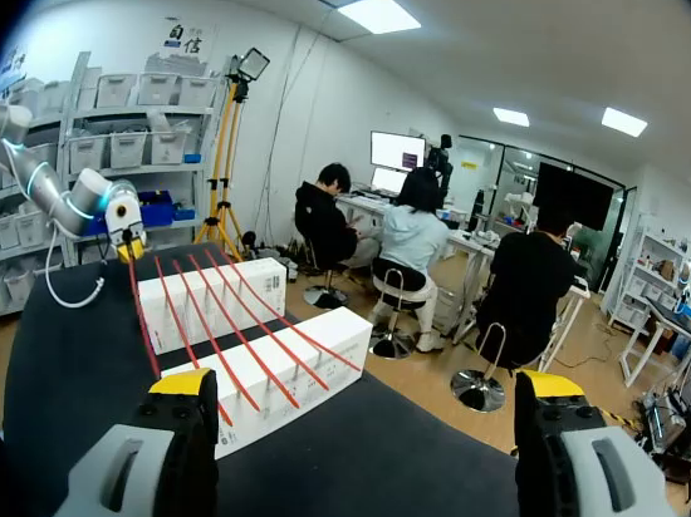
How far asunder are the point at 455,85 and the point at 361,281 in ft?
10.637

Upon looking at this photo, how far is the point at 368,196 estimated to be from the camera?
2585 mm

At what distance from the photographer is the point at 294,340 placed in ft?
1.014

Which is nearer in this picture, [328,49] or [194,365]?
[194,365]

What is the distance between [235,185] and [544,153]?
5.899m

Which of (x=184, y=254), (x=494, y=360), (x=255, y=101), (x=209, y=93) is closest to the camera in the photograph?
(x=184, y=254)

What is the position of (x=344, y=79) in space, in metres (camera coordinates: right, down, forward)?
(-0.054, -2.258, 2.799)

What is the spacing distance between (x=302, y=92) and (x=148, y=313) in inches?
114.66

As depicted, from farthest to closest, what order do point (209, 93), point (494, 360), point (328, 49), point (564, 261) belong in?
point (328, 49), point (209, 93), point (494, 360), point (564, 261)

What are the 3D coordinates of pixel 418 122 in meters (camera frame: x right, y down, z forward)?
(1.290, -2.486, 4.226)

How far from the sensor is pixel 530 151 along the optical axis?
435.3 centimetres

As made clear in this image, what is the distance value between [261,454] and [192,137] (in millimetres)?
2378

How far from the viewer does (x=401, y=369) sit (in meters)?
1.529

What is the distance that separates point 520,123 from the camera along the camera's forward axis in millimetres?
3565

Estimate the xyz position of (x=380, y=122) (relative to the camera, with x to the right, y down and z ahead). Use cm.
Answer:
(48.1, -202.8, 354.8)

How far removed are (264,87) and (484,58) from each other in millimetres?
2381

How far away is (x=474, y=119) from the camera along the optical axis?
4.539 m

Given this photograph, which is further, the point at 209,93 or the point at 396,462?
the point at 209,93

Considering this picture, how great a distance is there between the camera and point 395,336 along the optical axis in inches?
71.89

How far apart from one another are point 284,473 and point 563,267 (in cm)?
124.5

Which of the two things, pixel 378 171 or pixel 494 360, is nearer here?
pixel 494 360

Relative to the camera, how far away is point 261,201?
8.940 ft

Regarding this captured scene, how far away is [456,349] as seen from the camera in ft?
5.795
